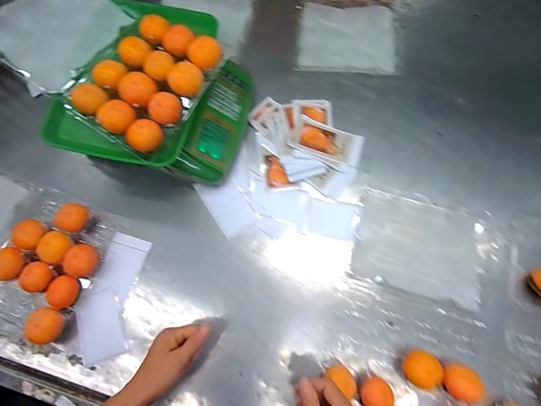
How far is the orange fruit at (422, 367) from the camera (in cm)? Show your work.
Edges: (402, 369), (443, 370)
True size ~ 5.9 cm
Size in pixels = sqrt((443 - 402)**2 + (370 - 369)**2) = 41 px
Focal length ~ 310 px
Depth = focal length * true size / size in pixels = 310 * 5.9 / 41 = 44.6 cm
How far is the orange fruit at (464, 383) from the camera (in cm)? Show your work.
Edges: (443, 385), (484, 385)
True size ~ 5.8 cm
Size in pixels = 484 - 443 = 41 px
Depth = focal length * true size / size in pixels = 310 * 5.8 / 41 = 43.9 cm
